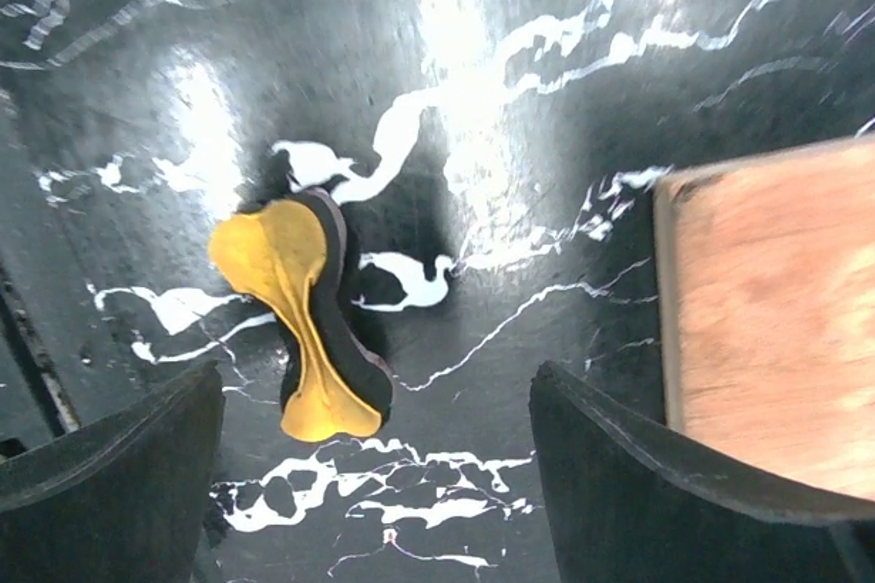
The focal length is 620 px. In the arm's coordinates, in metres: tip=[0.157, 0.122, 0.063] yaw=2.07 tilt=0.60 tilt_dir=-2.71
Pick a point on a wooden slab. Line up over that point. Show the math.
Wooden slab: pixel (821, 241)
Where the gripper would land: (351, 321)
Error right in the picture ≈ 0.144 m
Error up in the picture ≈ 0.023 m
Picture right, in the arm's axes = (cos(yaw), sin(yaw)) = (cos(2.07), sin(2.07)) = (-0.479, 0.878)
Picture up, in the arm's axes = (-sin(yaw), cos(yaw)) = (-0.878, -0.479)
Move = error right × picture right + error up × picture up = 0.144 × (-0.479, 0.878) + 0.023 × (-0.878, -0.479) = (-0.089, 0.115) m
Goal = tip + move = (0.157, 0.122) + (-0.089, 0.115) = (0.068, 0.237) m
Distance to move = √((-0.089)² + 0.115²) = 0.145 m
Lined up before moving (within 0.02 m)? 0.145 ≥ 0.02, so no
